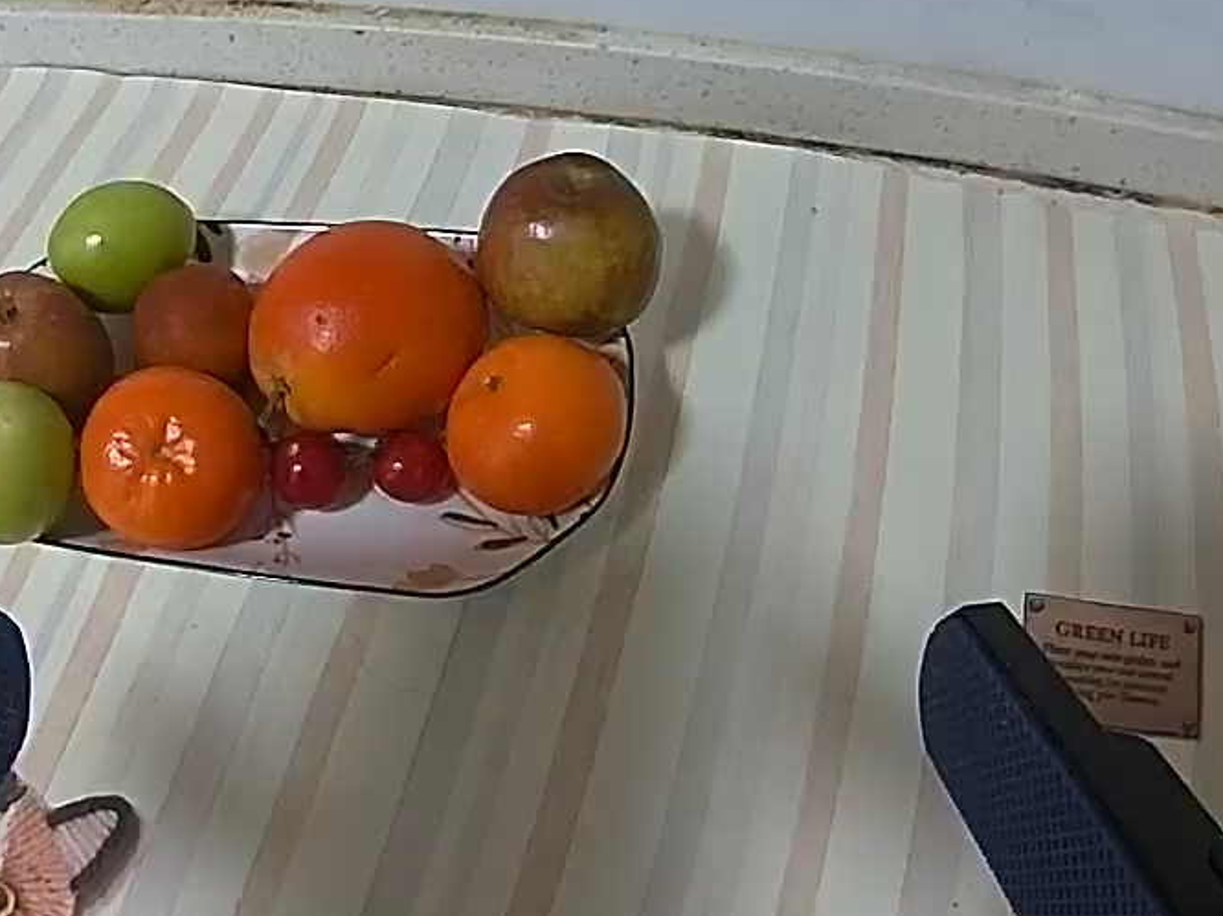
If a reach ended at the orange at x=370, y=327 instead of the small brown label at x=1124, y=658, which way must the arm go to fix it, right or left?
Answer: right
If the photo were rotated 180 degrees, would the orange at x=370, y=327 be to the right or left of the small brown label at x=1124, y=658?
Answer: right
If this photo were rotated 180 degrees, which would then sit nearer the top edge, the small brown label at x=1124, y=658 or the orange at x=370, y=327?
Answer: the small brown label
